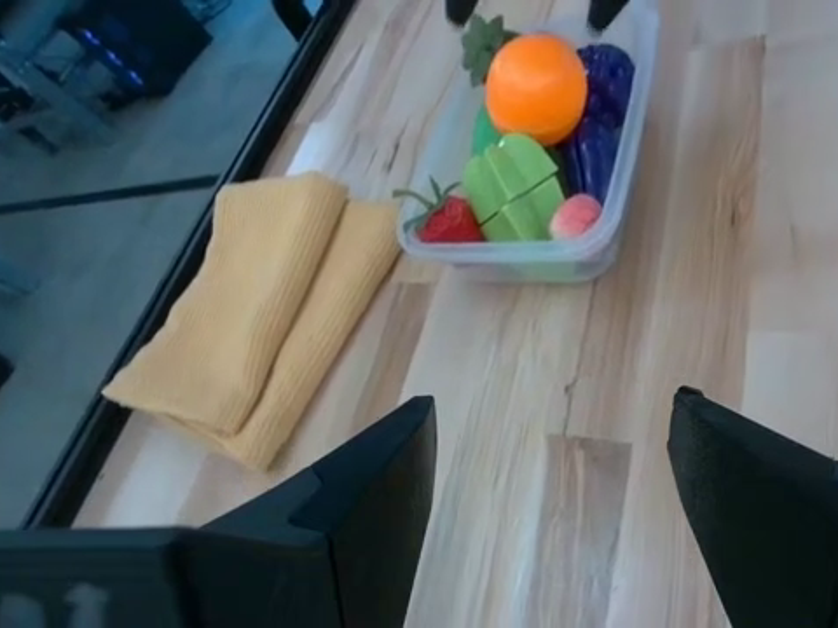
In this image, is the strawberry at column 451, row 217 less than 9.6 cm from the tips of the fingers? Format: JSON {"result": false}
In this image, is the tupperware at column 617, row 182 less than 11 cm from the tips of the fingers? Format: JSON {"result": false}
